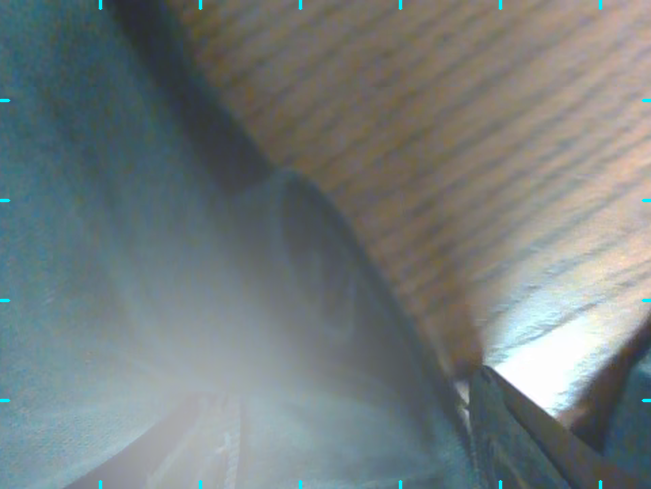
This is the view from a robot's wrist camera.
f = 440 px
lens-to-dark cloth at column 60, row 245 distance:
3.6 inches.
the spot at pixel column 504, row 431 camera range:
2.8 inches.
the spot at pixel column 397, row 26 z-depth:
2.9 inches.
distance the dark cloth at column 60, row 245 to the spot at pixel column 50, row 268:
0.2 inches.
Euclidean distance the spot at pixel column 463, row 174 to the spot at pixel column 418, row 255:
0.7 inches.
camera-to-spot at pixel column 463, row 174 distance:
3.2 inches.
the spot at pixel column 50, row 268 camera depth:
3.6 inches.
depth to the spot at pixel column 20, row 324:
3.8 inches.
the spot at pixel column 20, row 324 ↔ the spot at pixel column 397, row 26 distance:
3.8 inches.
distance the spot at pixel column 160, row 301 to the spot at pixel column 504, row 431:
2.7 inches.
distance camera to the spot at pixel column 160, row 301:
3.5 inches.
